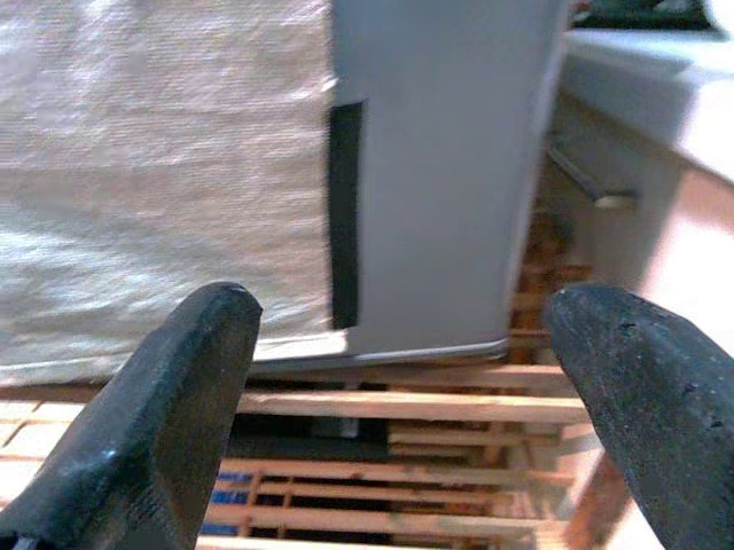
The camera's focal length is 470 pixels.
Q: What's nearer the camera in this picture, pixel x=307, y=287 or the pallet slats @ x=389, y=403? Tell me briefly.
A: Pixel x=307, y=287 is nearer the lens.
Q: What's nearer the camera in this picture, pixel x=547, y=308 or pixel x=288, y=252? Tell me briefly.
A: Pixel x=547, y=308 is nearer the lens.
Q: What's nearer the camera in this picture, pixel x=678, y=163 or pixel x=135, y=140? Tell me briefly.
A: Pixel x=135, y=140 is nearer the lens.
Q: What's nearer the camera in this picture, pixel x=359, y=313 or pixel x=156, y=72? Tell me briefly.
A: Pixel x=156, y=72 is nearer the lens.
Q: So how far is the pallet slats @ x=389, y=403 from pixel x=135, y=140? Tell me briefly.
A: Close to 7.6 inches.
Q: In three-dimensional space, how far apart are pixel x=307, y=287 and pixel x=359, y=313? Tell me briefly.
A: Around 1.4 inches, point to point.
